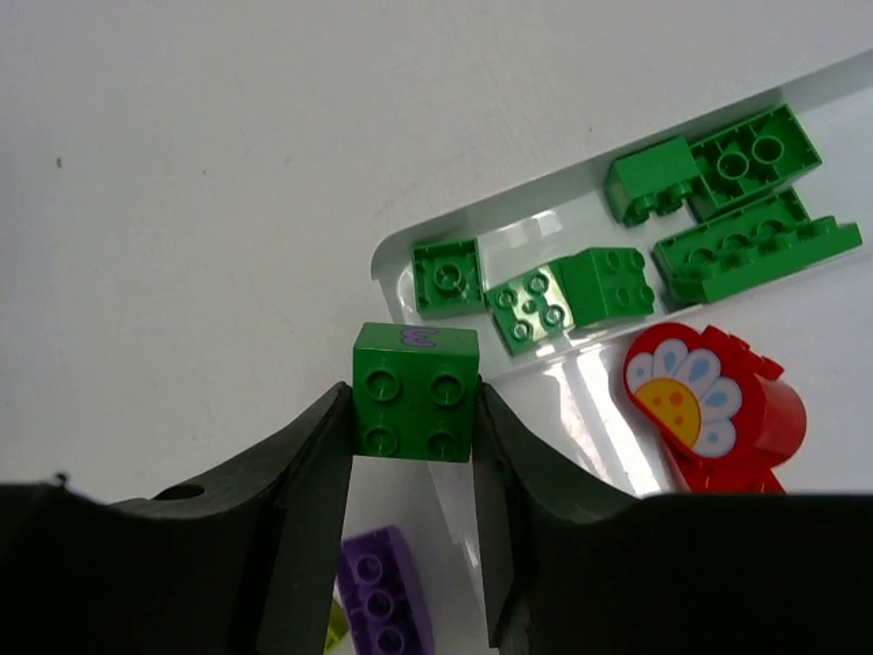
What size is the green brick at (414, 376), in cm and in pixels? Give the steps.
Real size ≈ 3.4 cm
Opposite edges: (409, 457), (418, 326)
Apparent size = √((418 − 409)² + (457 − 326)²) = 131 px
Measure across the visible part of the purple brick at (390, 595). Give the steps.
Real size ≈ 3.5 cm
Opposite edges: (345, 608), (421, 587)
Apparent size = √((421 − 345)² + (608 − 587)²) = 79 px
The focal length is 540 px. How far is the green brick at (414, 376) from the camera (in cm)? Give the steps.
Distance from the camera = focal length × real size ÷ apparent size = 540 × 3.4 ÷ 131 = 14.0 cm
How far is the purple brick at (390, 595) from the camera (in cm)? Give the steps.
Distance from the camera = focal length × real size ÷ apparent size = 540 × 3.5 ÷ 79 = 23.9 cm
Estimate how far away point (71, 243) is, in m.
0.317
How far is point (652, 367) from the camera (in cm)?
21.4
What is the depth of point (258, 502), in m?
0.069
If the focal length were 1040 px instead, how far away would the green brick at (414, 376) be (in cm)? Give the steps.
Distance from the camera = focal length × real size ÷ apparent size = 1040 × 3.4 ÷ 131 = 27.0 cm
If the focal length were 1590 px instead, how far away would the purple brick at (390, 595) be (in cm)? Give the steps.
Distance from the camera = focal length × real size ÷ apparent size = 1590 × 3.5 ÷ 79 = 70.4 cm
